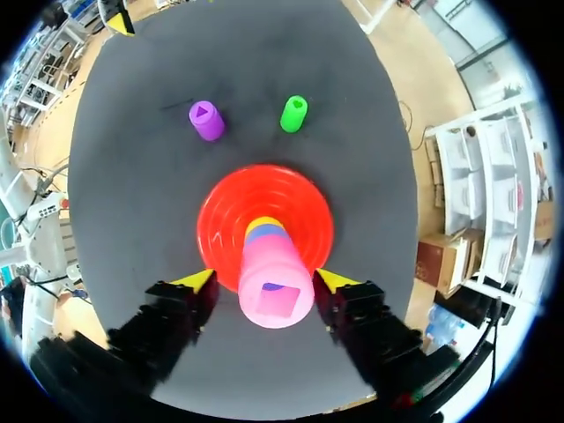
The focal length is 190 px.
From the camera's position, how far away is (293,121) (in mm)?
207

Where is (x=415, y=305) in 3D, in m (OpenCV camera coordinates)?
(1.256, 0.870, 1.091)

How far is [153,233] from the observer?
232 millimetres

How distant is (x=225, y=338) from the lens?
0.244 metres

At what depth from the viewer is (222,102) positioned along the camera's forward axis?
0.229 meters

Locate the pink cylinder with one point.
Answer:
(275, 295)

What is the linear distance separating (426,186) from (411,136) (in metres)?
0.388

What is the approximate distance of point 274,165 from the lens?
236 mm

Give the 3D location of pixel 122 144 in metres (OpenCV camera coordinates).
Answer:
(-0.246, -0.101, 0.222)

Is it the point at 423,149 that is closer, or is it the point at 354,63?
the point at 354,63

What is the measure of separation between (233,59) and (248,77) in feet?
0.162

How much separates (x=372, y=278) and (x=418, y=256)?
48.34 inches

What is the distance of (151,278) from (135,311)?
10.4 cm

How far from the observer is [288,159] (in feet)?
0.779

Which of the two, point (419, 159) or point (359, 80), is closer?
point (359, 80)

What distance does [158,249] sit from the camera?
234mm

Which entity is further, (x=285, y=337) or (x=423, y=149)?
(x=423, y=149)

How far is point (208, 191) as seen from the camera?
0.234 m
